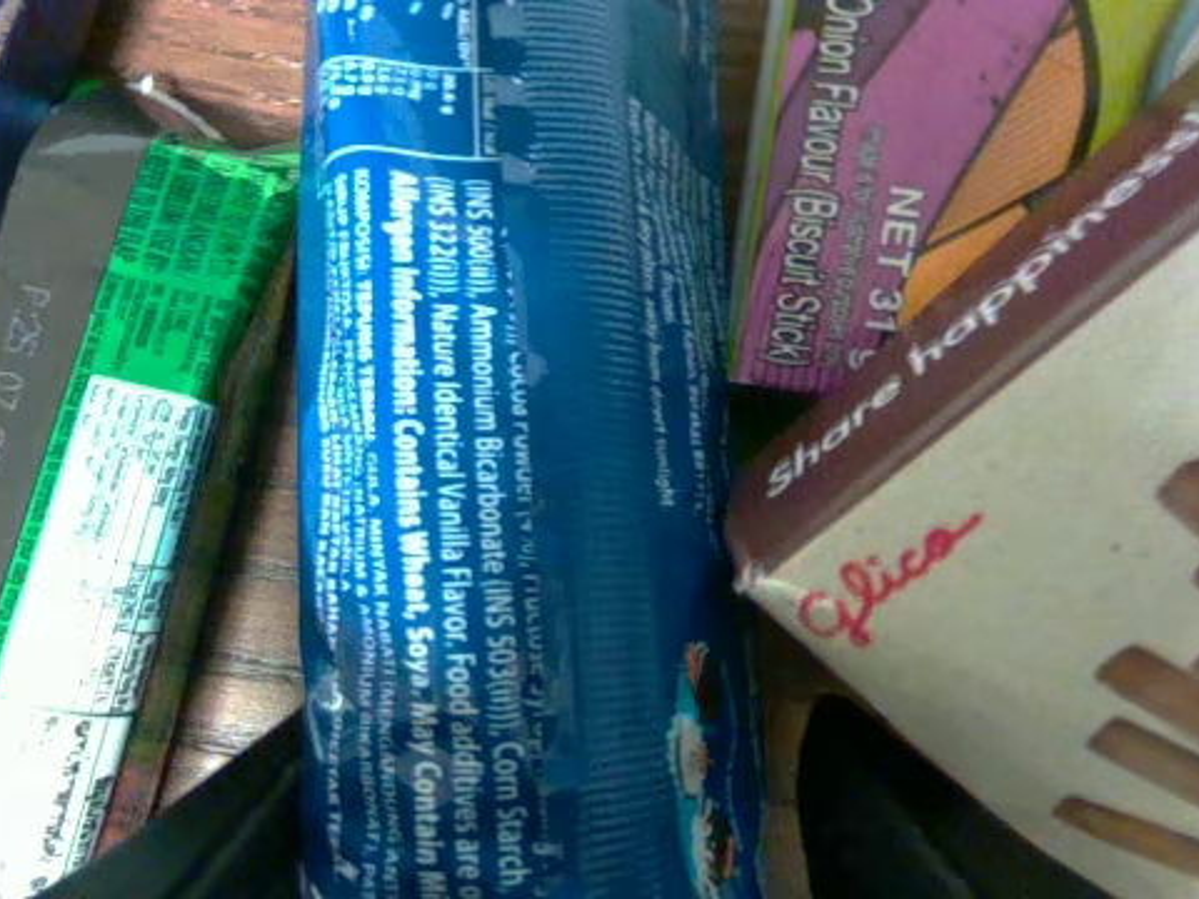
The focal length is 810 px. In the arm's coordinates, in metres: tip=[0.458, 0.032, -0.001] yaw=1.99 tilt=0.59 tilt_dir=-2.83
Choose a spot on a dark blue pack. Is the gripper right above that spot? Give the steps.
Dark blue pack: at (6, 41)
Spot straight below the gripper: (569, 738)
Error right in the image: about -0.064 m
Error up in the image: about 0.077 m
Image right, in the arm's axes = (cos(yaw), sin(yaw)) = (cos(1.99), sin(1.99)) = (-0.407, 0.913)
Image up, in the arm's axes = (-sin(yaw), cos(yaw)) = (-0.913, -0.407)
Move = error right * image right + error up * image up = -0.064 * (-0.407, 0.913) + 0.077 * (-0.913, -0.407) = (-0.044, -0.090) m
Goal = tip + move = (0.458, 0.032) + (-0.044, -0.090) = (0.414, -0.058) m
Distance to move = sqrt((-0.044)^2 + (-0.090)^2) = 0.100 m
Lined up (within 0.02 m)? 0.100 >= 0.02, so no
